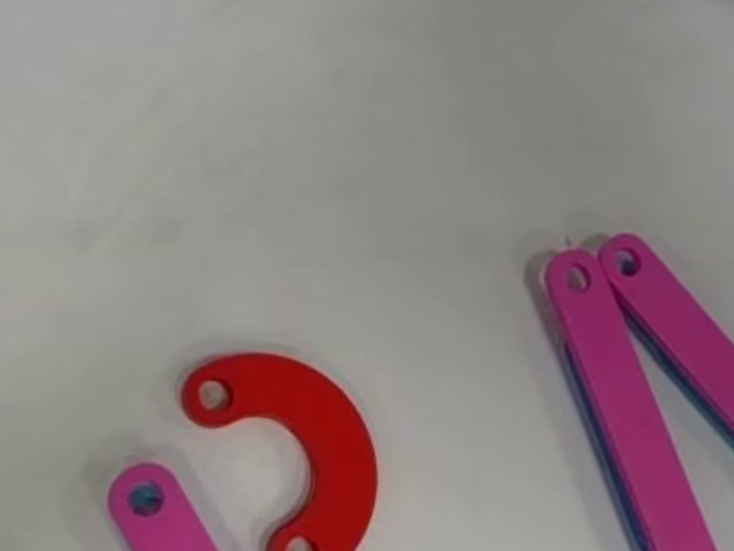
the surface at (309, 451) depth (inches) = 12
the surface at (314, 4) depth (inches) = 14
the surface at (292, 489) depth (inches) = 12
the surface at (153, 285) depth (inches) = 12
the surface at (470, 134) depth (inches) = 14
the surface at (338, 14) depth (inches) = 14
